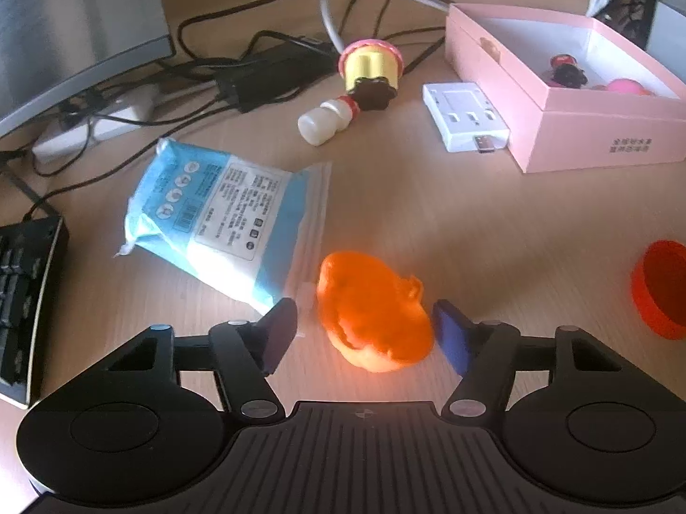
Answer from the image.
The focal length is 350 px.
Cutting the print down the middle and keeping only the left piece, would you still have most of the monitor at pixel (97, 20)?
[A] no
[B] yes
B
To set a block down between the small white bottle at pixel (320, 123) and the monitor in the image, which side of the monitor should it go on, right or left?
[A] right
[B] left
A
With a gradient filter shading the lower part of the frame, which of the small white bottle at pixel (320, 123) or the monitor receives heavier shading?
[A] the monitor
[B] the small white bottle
B
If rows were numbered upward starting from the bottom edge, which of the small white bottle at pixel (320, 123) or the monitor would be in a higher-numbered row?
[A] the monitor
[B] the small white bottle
A
